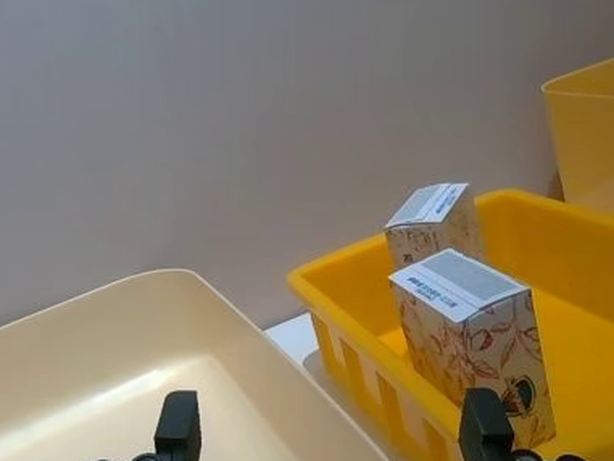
> Say how far the surface at (x=572, y=33) is from the surface at (x=70, y=170).
(a) 72.8cm
(b) 42.7cm
(b) 42.7cm
> closer to camera: the surface at (x=572, y=33) or the surface at (x=145, y=371)?
(a) the surface at (x=145, y=371)
(b) the surface at (x=572, y=33)
(a) the surface at (x=145, y=371)
> Is distance camera to the surface at (x=368, y=208) smaller than 70cm?
(a) Yes
(b) No
(a) Yes
> How far off is the surface at (x=145, y=371) from the surface at (x=261, y=192)?
(a) 90.1cm
(b) 28.4cm
(c) 50.6cm
(d) 16.0cm
(d) 16.0cm
> Of the surface at (x=2, y=199) and the surface at (x=437, y=60), which lies nearer to the camera?
(a) the surface at (x=2, y=199)
(b) the surface at (x=437, y=60)
(a) the surface at (x=2, y=199)
> Is the surface at (x=70, y=170) more distant from the camera than 20cm?
(a) Yes
(b) No
(a) Yes
